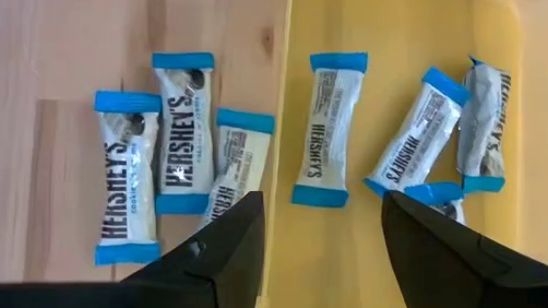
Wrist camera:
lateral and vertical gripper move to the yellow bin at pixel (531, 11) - right by 150 millimetres, then up by 60 millimetres
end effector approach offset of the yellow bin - 166 millimetres
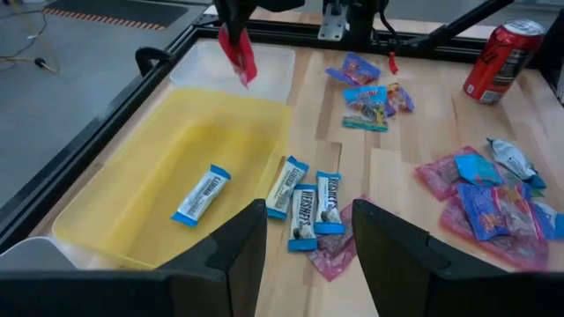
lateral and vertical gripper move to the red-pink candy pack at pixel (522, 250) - right by 256 millimetres, then down by 147 millimetres
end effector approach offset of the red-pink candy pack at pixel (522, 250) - 169 millimetres
